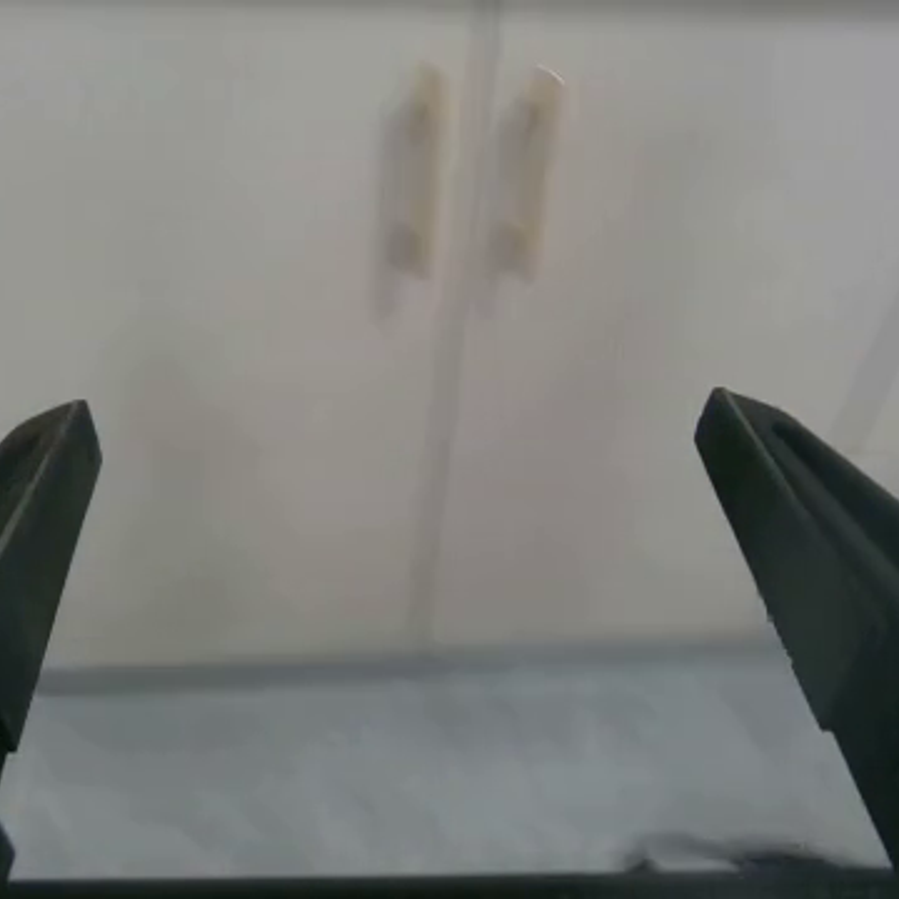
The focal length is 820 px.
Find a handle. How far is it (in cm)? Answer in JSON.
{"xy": [548, 88], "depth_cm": 59.3}
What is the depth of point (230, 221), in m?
0.630
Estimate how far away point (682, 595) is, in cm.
93.5
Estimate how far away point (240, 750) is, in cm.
94.8
